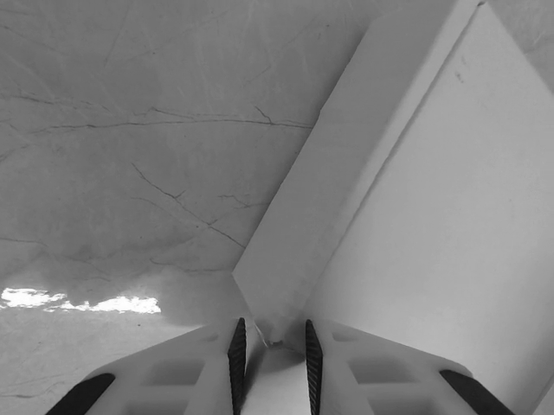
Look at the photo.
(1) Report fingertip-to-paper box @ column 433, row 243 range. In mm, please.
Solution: 55
